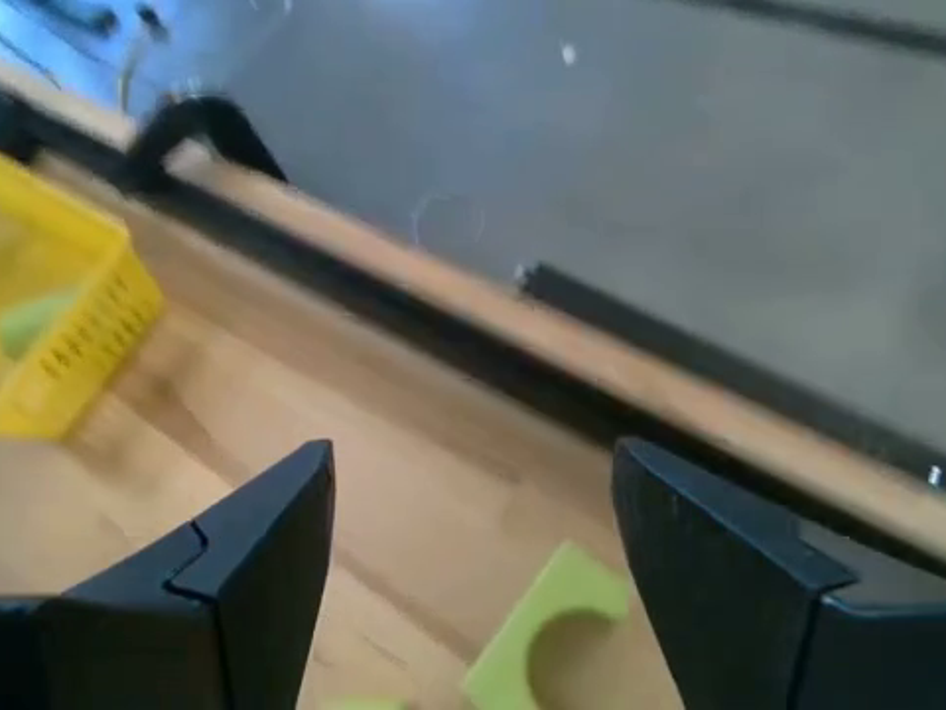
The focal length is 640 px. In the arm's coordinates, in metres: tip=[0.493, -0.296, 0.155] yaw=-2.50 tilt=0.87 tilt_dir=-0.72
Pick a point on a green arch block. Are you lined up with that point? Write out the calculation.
Green arch block: pixel (523, 628)
Spot straight below the gripper: (540, 576)
Error right in the image ≈ -0.007 m
Error up in the image ≈ -0.017 m
Image right, in the arm's axes = (cos(yaw), sin(yaw)) = (cos(-2.50), sin(-2.50)) = (-0.801, -0.598)
Image up, in the arm's axes = (-sin(yaw), cos(yaw)) = (0.598, -0.801)
Move = error right × image right + error up × image up = -0.007 × (-0.801, -0.598) + (-0.017) × (0.598, -0.801) = (-0.005, 0.018) m
Target = tip + move = (0.493, -0.296) + (-0.005, 0.018) = (0.488, -0.278) m
Distance to move = √((-0.005)² + 0.018²) = 0.019 m
Lined up (within 0.02 m)? 0.019 < 0.02, so yes
